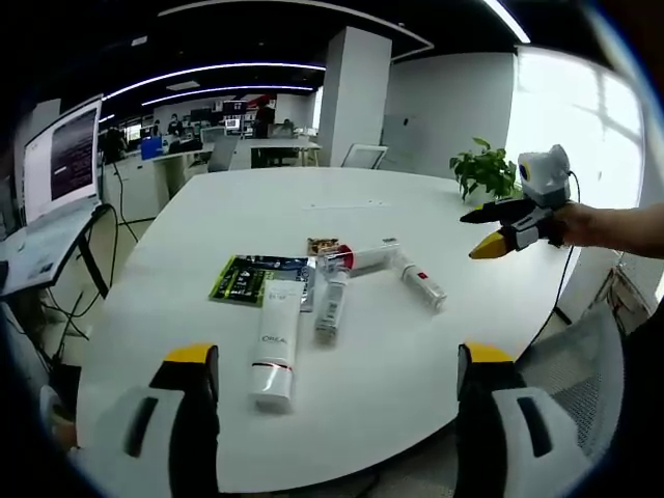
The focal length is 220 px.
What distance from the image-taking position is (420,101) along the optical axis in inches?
105.22

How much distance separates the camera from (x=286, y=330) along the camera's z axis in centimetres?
23.4

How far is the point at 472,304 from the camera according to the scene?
12.94 inches

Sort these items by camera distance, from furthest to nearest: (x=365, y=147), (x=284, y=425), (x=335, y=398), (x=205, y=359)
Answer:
(x=365, y=147)
(x=335, y=398)
(x=284, y=425)
(x=205, y=359)

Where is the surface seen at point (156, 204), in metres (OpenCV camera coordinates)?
(-2.091, -0.510, 1.868)

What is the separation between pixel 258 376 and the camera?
0.18 metres

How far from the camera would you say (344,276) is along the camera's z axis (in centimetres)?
33.0

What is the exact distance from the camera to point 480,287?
0.37 m

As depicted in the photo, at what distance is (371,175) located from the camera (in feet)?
3.67

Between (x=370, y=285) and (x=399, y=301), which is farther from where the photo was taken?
(x=370, y=285)

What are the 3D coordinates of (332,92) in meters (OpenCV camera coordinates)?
(-0.050, -2.121, 2.435)

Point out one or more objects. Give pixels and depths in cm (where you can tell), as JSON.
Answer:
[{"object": "gold sachet", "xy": [319, 245]}, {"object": "small red-labelled bottle", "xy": [420, 287], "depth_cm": 32.9}, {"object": "potted plant", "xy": [488, 170], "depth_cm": 77.9}, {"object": "wide white tube", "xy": [272, 347], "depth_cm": 20.7}, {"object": "white round table", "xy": [209, 217], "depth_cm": 51.1}, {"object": "red band", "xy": [348, 256]}]

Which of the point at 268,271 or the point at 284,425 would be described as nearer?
the point at 284,425

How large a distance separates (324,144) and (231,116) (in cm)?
285.4

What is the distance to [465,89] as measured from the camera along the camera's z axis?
1.94 m

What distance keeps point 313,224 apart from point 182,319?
0.37m

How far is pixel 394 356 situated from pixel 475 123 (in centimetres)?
296.4

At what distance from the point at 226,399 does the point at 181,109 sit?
699.3 cm
